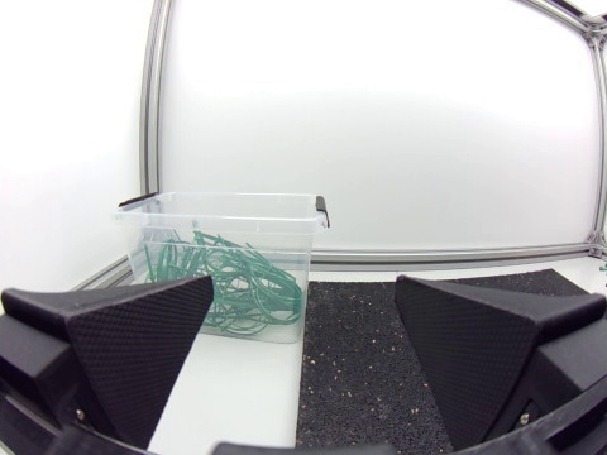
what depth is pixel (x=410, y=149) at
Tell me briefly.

58.7 cm.

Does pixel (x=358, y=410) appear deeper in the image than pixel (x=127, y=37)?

No

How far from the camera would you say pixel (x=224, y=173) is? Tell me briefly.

62.0 cm from the camera.

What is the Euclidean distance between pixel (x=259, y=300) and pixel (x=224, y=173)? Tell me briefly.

It's about 37.2 cm.

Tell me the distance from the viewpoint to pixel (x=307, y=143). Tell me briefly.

Pixel (x=307, y=143) sits about 59.5 cm away.

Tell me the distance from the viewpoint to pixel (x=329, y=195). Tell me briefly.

62.3 cm.

